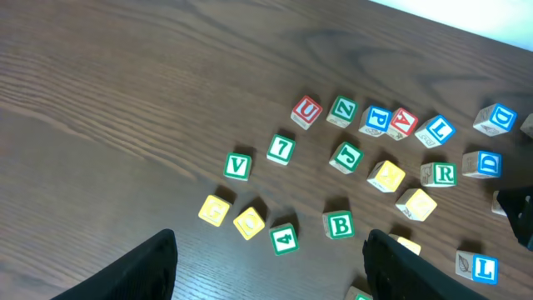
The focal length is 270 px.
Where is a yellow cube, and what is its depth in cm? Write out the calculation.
Pixel: (248, 222)
Edges: (241, 213), (257, 233)
Apparent size = sqrt((257 - 241)**2 + (233 - 213)**2) = 26 px
Physical size ~ 3.0 cm
Depth = focal length * physical size / apparent size = 270 * 3.0 / 26 = 31.2 cm
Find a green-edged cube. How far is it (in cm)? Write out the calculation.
Pixel: (281, 145)
Edges: (276, 162), (285, 137)
Apparent size = sqrt((285 - 276)**2 + (162 - 137)**2) = 27 px
Physical size ~ 3.4 cm
Depth = focal length * physical size / apparent size = 270 * 3.4 / 27 = 34.0 cm
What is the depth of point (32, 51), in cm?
40.6
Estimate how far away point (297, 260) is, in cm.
35.4
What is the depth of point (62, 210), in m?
0.364
